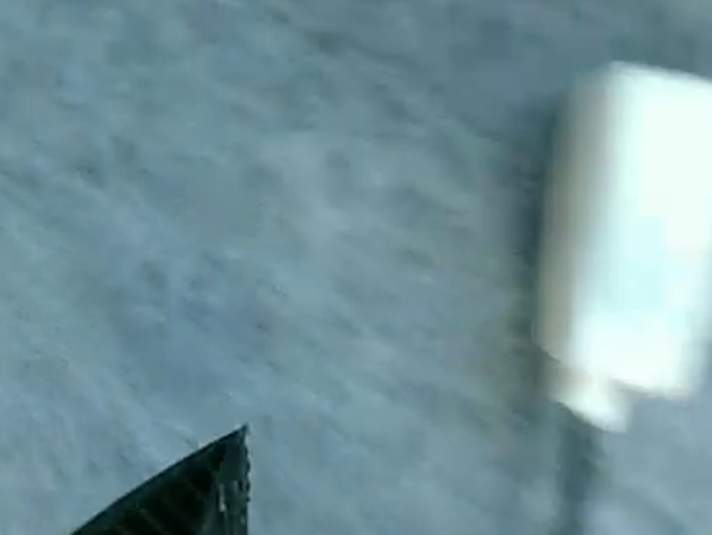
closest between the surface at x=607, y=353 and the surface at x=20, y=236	the surface at x=607, y=353
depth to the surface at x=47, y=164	17.8 cm
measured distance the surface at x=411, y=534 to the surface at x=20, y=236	10.1 cm
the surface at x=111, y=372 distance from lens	17.8 cm
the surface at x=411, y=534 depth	17.5 cm
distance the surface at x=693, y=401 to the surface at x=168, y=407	10.3 cm
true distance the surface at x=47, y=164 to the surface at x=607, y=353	11.4 cm
